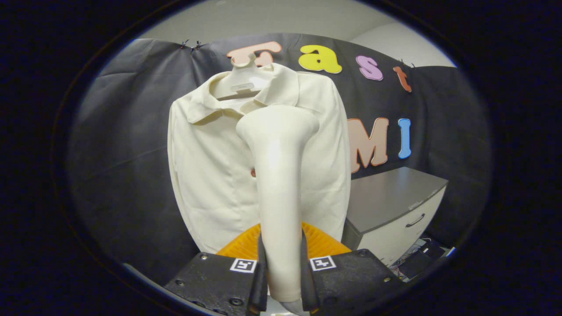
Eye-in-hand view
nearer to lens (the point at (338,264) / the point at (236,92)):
point at (338,264)
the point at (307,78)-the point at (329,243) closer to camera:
point at (329,243)
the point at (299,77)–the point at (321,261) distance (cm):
33
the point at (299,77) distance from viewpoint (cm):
25
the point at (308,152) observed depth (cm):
25
